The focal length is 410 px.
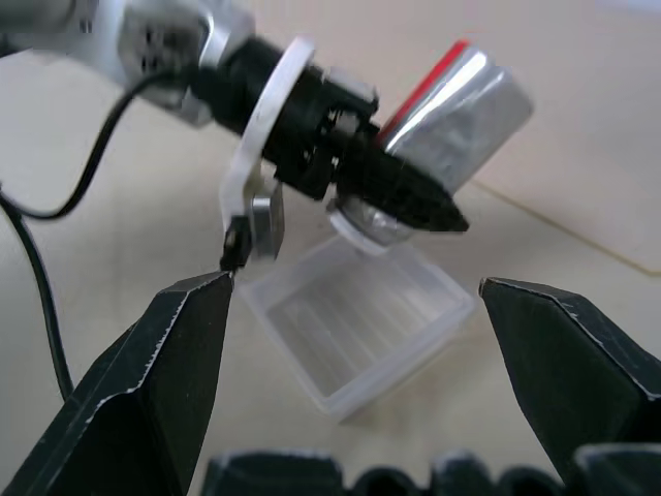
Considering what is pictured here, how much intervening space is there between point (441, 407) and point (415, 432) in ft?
0.066

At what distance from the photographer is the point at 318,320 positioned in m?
0.265

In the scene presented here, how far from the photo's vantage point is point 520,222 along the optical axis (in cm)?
30.4

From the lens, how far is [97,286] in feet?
0.973

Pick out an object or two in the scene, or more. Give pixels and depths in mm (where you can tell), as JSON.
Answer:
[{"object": "red-striped label", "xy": [423, 88], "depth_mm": 194}, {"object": "small shallow clear plastic box", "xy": [362, 320]}]

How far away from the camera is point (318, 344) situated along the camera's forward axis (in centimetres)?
25.4

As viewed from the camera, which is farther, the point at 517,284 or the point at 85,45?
the point at 85,45

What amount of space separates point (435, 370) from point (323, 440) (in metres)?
0.075

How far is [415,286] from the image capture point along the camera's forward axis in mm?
276

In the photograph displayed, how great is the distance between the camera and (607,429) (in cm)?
6.3

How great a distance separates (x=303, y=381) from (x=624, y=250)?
9.31 inches

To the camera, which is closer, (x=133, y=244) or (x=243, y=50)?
(x=243, y=50)

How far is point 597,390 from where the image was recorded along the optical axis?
0.065 metres

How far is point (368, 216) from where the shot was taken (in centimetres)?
21.4

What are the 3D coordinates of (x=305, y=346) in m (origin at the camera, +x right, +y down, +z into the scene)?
(-0.012, 0.062, 0.253)

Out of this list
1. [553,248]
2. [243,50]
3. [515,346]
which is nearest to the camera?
[515,346]

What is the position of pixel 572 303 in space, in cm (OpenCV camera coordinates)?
(4.5, 1.1, 7.4)

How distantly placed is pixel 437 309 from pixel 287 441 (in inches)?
4.75
